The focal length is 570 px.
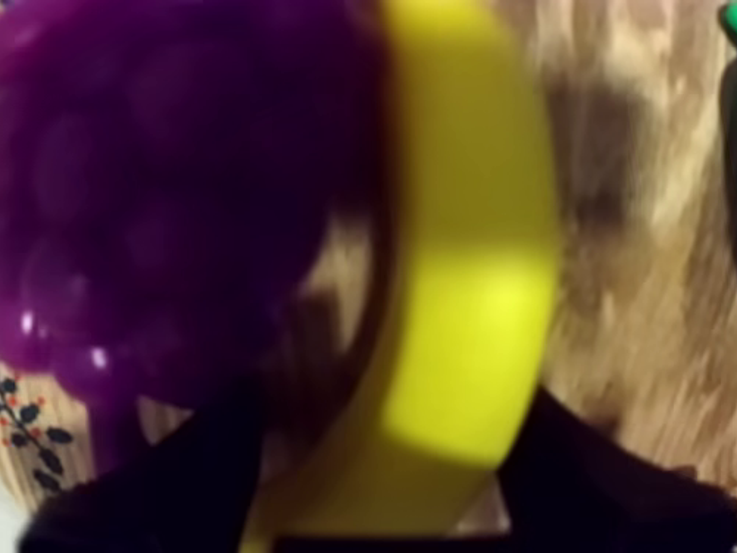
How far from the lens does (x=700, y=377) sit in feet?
0.48

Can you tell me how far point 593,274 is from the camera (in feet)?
0.45

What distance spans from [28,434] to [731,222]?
20.2 centimetres

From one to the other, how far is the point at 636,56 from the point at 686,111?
0.77 inches

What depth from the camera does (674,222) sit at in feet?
0.43

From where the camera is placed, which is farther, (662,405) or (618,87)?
(662,405)

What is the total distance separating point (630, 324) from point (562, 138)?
5.3 cm

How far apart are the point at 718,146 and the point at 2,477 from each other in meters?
0.22

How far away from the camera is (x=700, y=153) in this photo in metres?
0.13

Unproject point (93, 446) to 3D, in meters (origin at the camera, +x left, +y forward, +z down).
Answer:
(0.074, 0.135, 0.045)

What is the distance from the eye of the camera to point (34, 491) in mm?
138

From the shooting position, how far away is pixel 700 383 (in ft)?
0.48

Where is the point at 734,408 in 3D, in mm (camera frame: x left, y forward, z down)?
(-117, 150, 42)

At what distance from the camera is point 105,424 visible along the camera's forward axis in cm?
13.1

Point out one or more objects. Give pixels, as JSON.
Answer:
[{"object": "banana", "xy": [470, 265]}, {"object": "grapes", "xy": [153, 208]}]

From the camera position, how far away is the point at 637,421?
15.0 centimetres

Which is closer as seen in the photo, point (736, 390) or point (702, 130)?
point (702, 130)
